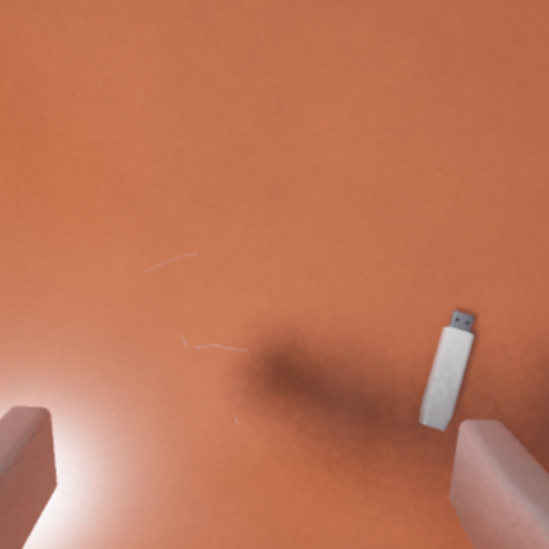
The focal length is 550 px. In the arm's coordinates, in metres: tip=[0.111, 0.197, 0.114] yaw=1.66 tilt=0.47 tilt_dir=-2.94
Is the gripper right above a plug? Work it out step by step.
Plug: at (448, 371)
Going straight down, the gripper lands at: (265, 426)
Gap right in the image ≈ 0.065 m
Gap up in the image ≈ 0.022 m
Image right, in the arm's axes = (cos(yaw), sin(yaw)) = (cos(1.66), sin(1.66)) = (-0.089, 0.996)
Image up, in the arm's axes = (-sin(yaw), cos(yaw)) = (-0.996, -0.089)
Move = gap right × image right + gap up × image up = 0.065 × (-0.089, 0.996) + 0.022 × (-0.996, -0.089) = (-0.028, 0.063) m
New position = tip + move = (0.111, 0.197) + (-0.028, 0.063) = (0.083, 0.260) m
Length of the move = √((-0.028)² + 0.063²) = 0.069 m
Lined up (within 0.02 m)? 0.069 ≥ 0.02, so no
